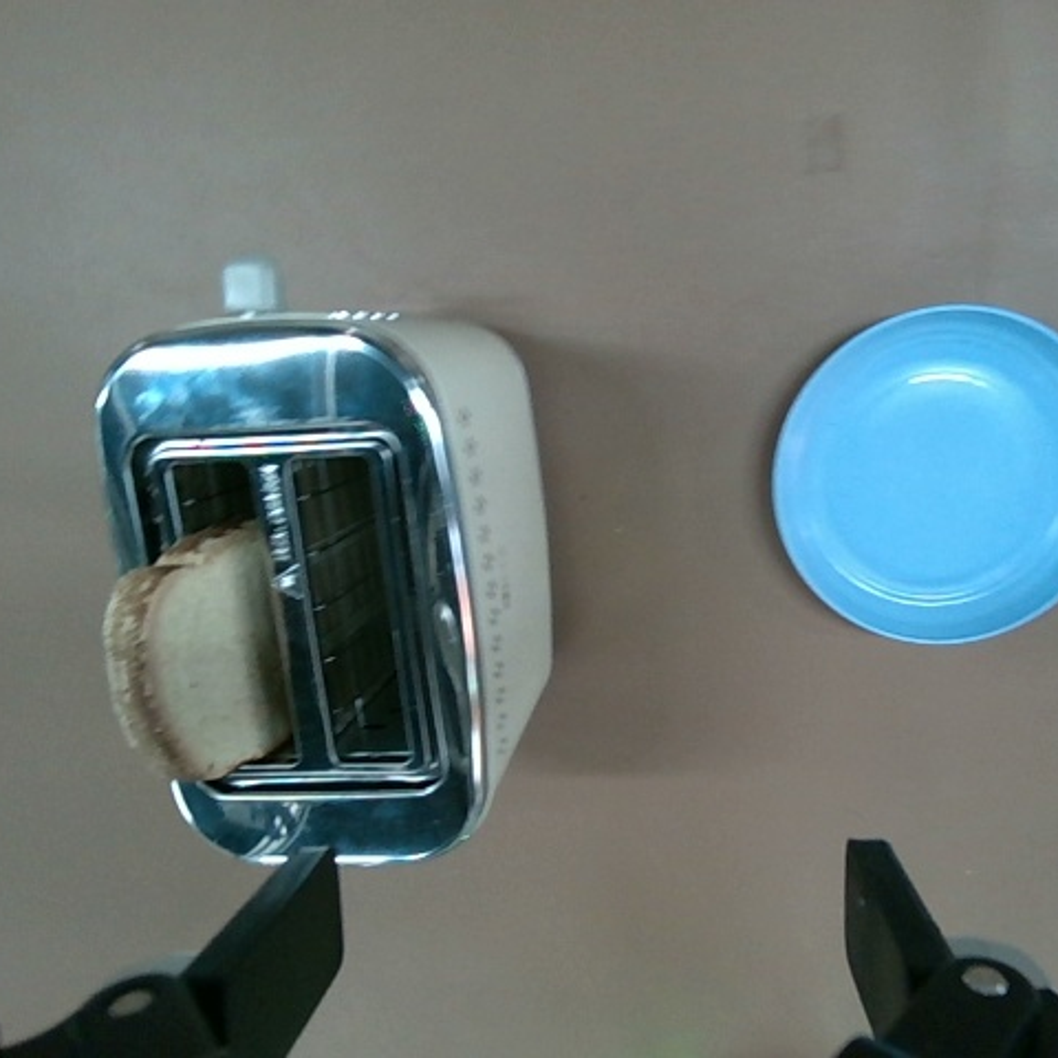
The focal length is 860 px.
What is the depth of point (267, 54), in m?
0.477
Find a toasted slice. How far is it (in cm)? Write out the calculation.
Location: (188, 629)
Edges: (180, 545), (208, 779)
Apparent size = sqrt((208 - 180)**2 + (779 - 545)**2) = 236 px
Physical size ~ 9.8 cm
Distance = focal length * physical size / apparent size = 860 * 9.8 / 236 = 35.7 cm
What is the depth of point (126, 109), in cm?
48.9
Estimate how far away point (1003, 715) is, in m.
0.547
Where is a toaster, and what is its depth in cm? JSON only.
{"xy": [369, 435], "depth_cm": 34.0}
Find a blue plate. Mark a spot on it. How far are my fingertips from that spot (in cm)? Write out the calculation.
Where the fingertips would meet: at (599, 861), depth ~ 16.4 cm
Blue plate: at (951, 457), depth ~ 50.3 cm
Forward = object depth - fingertip depth = 50.3 - 16.4 = 33.9 cm
Right of the fingertips ~ 18.6 cm
Down from the fingertips ~ -11.0 cm
Distance = sqrt(forward**2 + right**2 + down**2) = sqrt(33.9**2 + 18.6**2 + (-11.0)**2) = 40.2 cm
